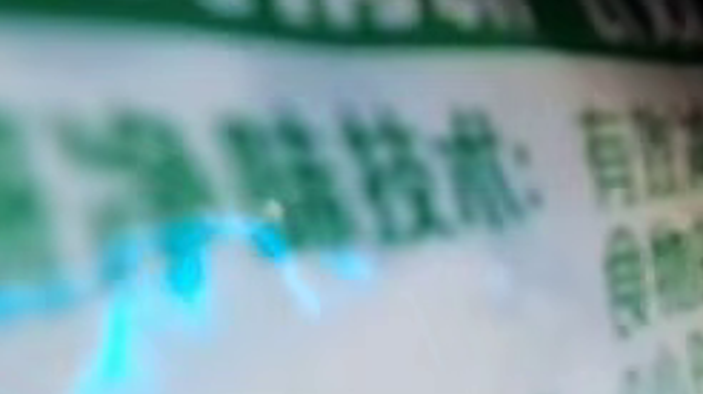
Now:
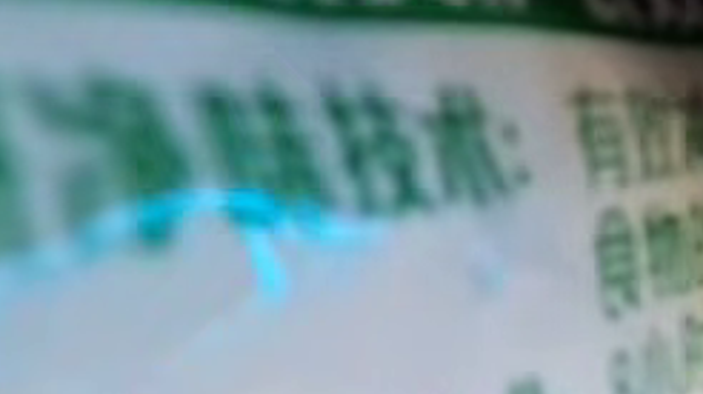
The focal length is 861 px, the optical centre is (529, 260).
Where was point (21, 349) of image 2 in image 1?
moved
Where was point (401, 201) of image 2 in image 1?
moved
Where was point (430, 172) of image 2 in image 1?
moved
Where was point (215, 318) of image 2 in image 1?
moved
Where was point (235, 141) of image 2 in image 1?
moved
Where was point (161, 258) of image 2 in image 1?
moved
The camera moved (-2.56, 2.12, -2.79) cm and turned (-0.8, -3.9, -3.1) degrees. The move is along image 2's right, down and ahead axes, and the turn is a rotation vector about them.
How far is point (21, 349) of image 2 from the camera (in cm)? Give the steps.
Same point in image 1: it moved, so can't triangulate
Depth ≈ 4.3 cm
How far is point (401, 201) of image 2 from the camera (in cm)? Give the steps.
Same point in image 1: it moved, so can't triangulate
Depth ≈ 5.4 cm
